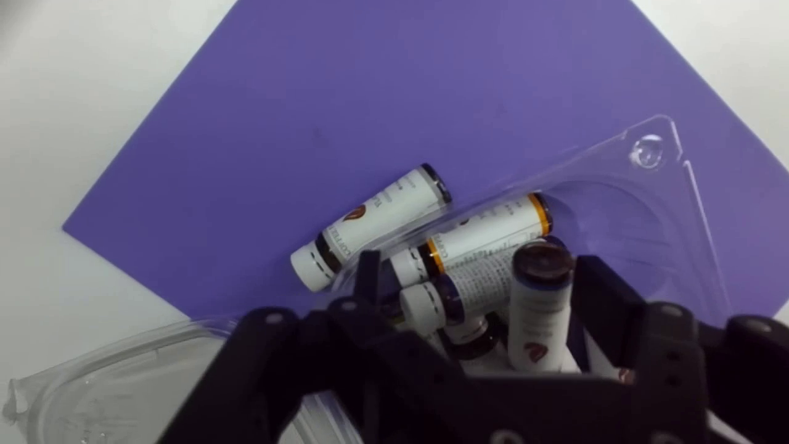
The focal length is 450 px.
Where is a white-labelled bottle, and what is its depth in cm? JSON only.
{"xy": [415, 198], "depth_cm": 20.4}
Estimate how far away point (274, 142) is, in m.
0.216
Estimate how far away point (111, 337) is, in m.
0.223
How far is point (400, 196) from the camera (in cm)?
20.4
